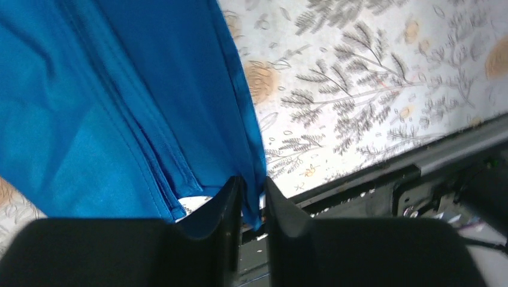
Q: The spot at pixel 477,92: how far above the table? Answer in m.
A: 0.000 m.
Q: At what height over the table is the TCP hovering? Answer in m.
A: 0.050 m.
